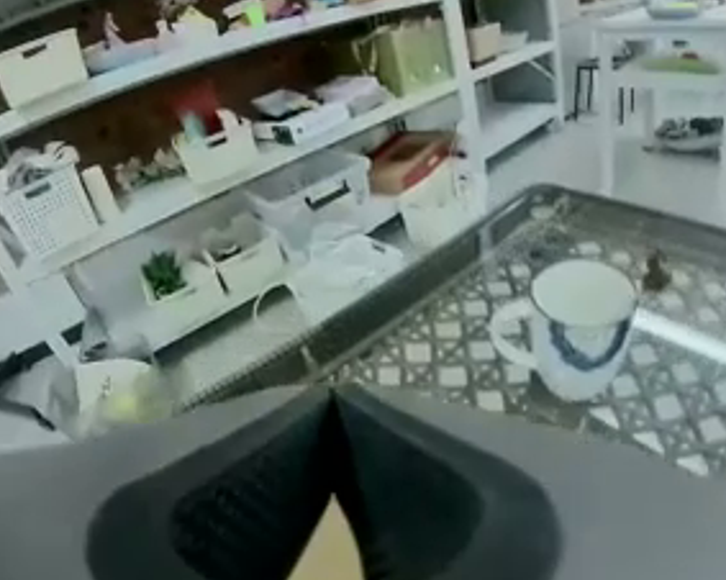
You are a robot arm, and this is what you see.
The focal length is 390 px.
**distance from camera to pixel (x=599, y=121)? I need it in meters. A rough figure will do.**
2.33 meters.

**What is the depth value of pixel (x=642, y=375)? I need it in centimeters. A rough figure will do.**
31 centimeters.

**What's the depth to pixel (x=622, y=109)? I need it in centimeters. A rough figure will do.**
231 centimeters.

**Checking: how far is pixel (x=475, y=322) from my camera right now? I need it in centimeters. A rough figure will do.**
42 centimeters.

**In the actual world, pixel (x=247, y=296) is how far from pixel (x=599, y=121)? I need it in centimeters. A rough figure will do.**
256 centimeters.

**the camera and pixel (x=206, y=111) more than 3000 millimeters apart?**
No.

